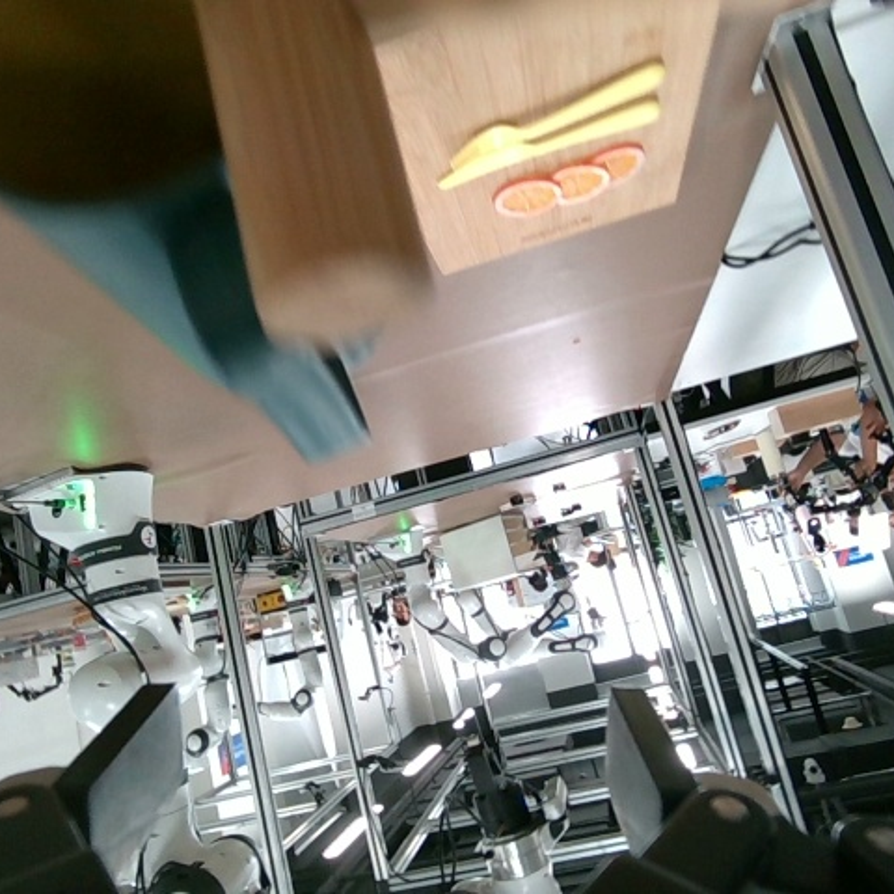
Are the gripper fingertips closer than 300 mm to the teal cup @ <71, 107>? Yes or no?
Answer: yes
